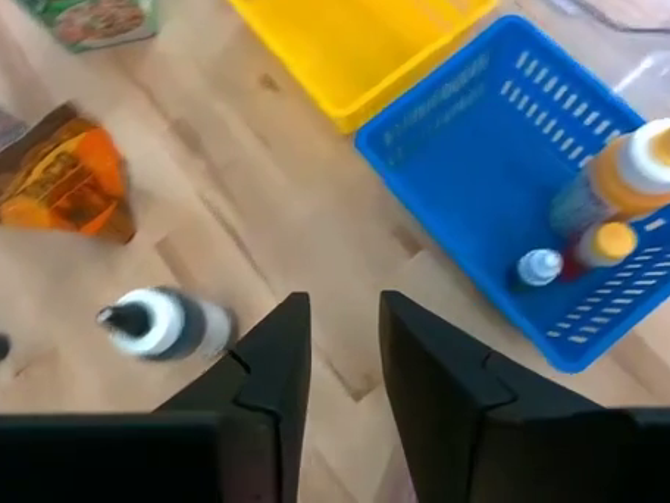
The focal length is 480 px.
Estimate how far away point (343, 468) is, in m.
0.263
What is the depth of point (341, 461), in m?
0.264
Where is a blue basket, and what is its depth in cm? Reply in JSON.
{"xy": [485, 137], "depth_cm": 29.5}
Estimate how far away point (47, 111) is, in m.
0.348
